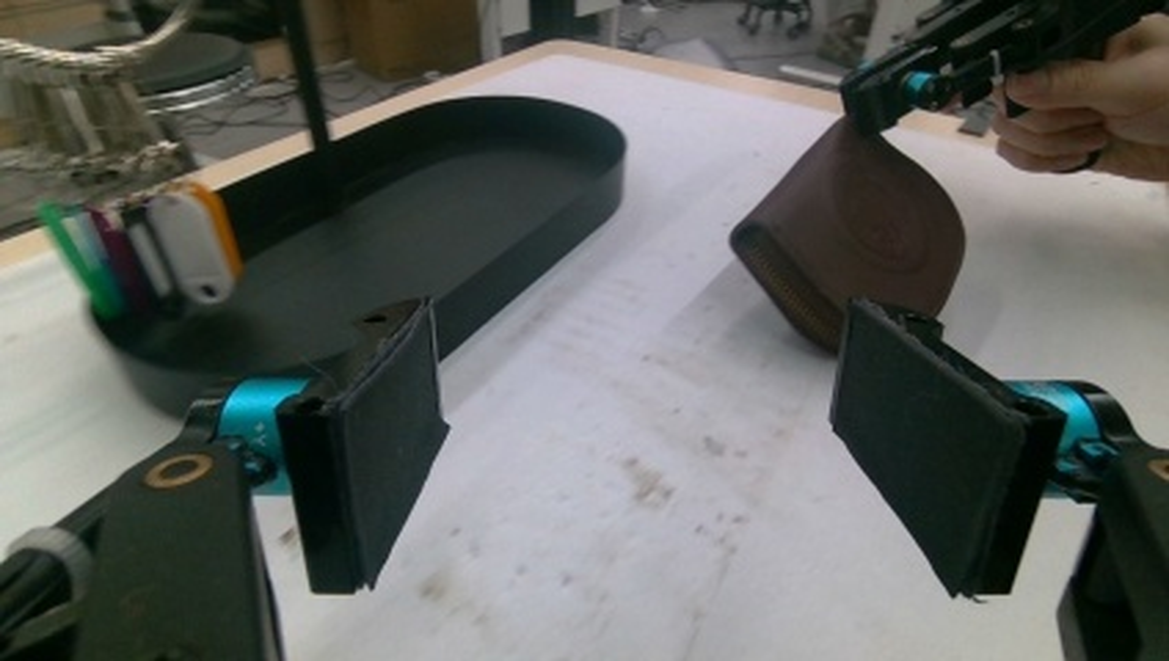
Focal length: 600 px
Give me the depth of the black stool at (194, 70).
Around 35.8 in
